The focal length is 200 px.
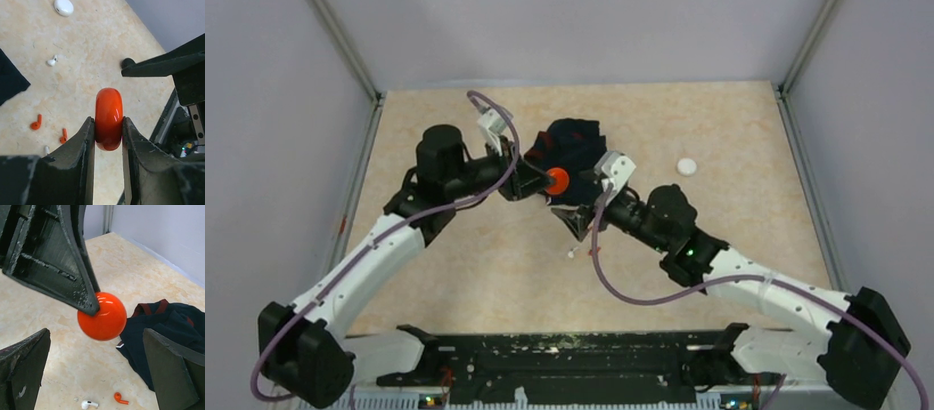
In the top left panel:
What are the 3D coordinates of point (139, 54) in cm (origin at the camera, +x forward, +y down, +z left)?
(62.4, -15.5, -11.9)

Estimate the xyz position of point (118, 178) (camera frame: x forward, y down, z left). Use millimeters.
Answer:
(436, 167, -36)

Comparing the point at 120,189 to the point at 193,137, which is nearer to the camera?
the point at 120,189

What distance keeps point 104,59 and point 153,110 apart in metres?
0.21

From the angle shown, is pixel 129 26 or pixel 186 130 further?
pixel 129 26

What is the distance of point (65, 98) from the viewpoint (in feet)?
1.39

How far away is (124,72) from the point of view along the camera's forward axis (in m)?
0.17

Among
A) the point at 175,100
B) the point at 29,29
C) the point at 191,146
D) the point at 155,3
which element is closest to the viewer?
the point at 29,29

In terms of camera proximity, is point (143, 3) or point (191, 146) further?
point (143, 3)

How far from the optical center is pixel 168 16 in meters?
0.69

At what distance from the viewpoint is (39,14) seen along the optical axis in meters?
0.45

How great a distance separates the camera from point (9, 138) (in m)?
0.34

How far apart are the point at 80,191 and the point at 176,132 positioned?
54.2 centimetres

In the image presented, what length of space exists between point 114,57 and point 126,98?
12.2 cm

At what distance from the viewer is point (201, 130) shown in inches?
7.96

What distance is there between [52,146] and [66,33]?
0.27 meters

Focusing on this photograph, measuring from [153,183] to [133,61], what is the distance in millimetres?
535

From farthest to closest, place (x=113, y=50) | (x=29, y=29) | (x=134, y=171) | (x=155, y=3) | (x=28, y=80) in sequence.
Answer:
1. (x=155, y=3)
2. (x=113, y=50)
3. (x=29, y=29)
4. (x=28, y=80)
5. (x=134, y=171)

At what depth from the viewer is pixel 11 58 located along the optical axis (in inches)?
15.08

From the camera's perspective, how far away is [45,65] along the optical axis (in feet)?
1.38

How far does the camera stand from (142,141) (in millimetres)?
97

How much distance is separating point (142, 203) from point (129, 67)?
4.79 inches

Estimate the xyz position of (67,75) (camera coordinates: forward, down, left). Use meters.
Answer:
(0.442, -0.060, 0.079)
